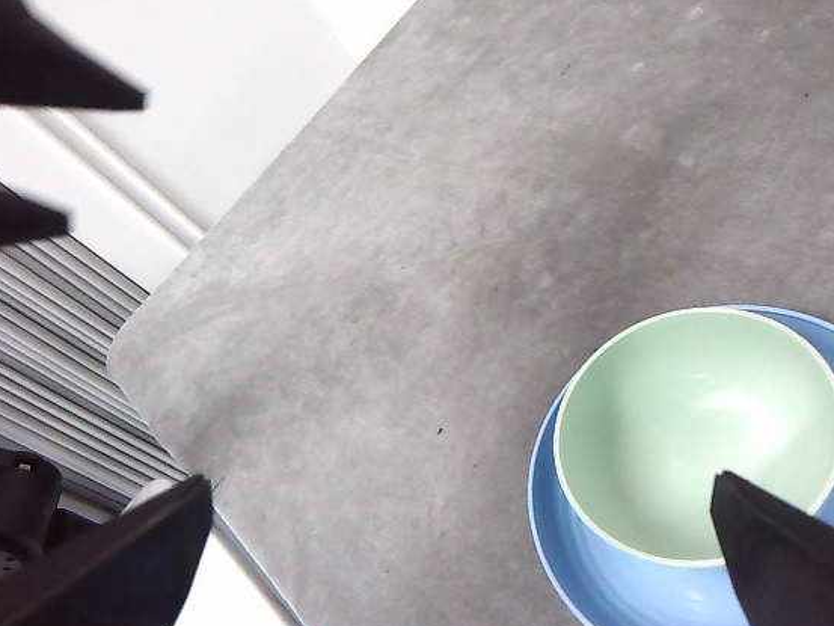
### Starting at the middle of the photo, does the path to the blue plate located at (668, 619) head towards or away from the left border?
away from

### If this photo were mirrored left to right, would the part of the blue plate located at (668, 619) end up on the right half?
no

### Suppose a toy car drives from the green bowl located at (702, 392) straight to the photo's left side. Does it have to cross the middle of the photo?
yes

